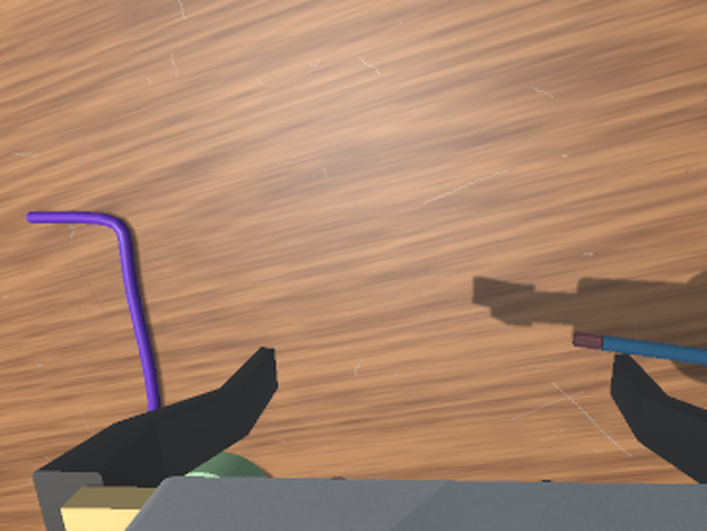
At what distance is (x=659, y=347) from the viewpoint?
0.661ft

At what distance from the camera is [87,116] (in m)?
0.287

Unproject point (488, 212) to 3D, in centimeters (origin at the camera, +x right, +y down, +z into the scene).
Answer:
(6.6, -2.4, 22.1)

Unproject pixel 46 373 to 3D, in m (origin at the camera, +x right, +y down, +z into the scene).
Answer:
(-0.179, 0.067, 0.349)

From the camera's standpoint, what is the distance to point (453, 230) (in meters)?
0.230

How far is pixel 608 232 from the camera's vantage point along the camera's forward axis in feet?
0.667

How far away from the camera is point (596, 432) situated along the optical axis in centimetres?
22.8

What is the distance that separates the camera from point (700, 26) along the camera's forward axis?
0.563 ft

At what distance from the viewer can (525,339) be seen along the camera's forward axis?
230 mm

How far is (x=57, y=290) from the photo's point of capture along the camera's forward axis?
0.327 metres

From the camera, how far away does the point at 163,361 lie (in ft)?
1.030

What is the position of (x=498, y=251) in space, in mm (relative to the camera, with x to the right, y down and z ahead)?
(72, -6, 224)
